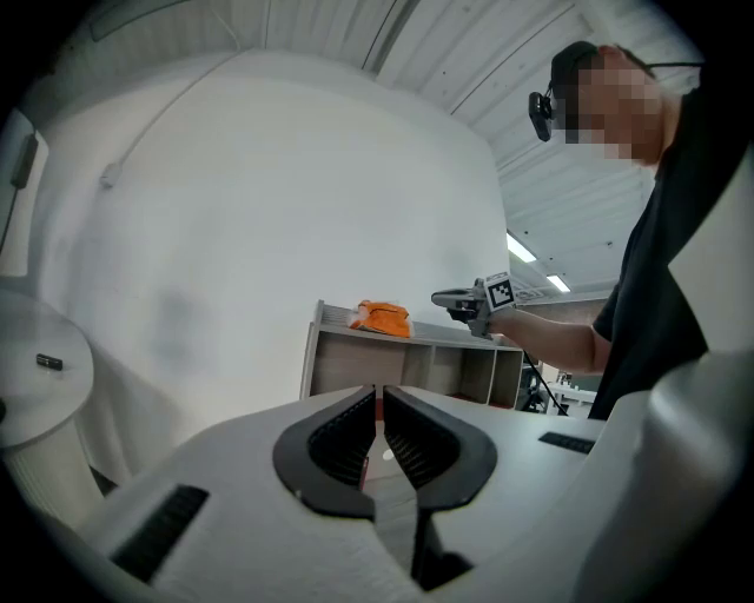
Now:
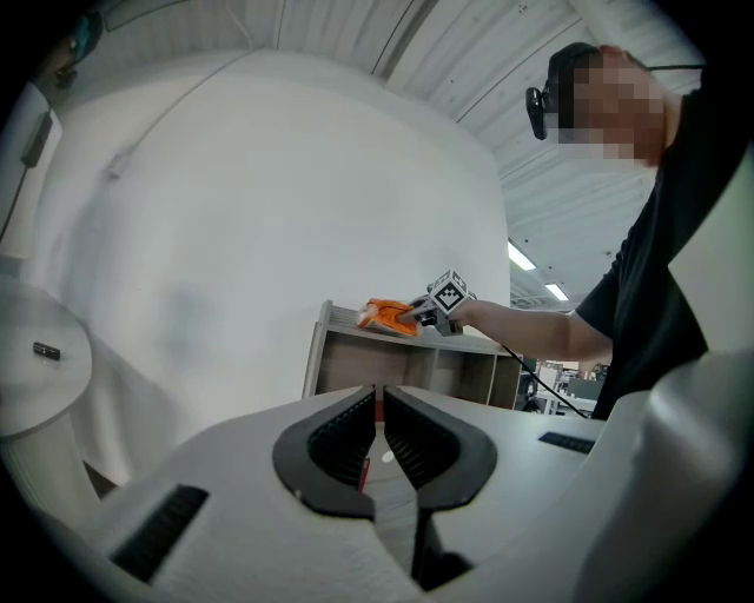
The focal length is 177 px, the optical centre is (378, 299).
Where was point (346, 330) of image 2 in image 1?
[340, 330]
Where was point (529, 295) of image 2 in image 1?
[530, 287]
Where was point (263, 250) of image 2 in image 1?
[254, 252]
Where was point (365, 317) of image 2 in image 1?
[356, 320]
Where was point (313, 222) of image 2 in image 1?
[304, 221]
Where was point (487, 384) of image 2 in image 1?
[487, 380]
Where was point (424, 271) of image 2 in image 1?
[420, 267]
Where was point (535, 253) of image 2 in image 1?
[535, 245]
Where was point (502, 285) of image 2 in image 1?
hidden
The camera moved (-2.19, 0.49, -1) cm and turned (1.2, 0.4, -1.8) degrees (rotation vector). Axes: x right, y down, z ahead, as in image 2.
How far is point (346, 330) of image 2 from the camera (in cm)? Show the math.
Same point in image 1: (340, 330)
Lens distortion: small
Without the rotation = (340, 330) rotated by (-1.2, -0.4, 1.8) degrees = (338, 333)
Disparity in x = 338 − 346 = -8 px, too small to triangulate
Estimated depth ≈ 38.2 cm
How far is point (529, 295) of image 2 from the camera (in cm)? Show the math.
Same point in image 1: (530, 287)
Lens distortion: too large to triangulate
Estimated depth ≈ 396.3 cm
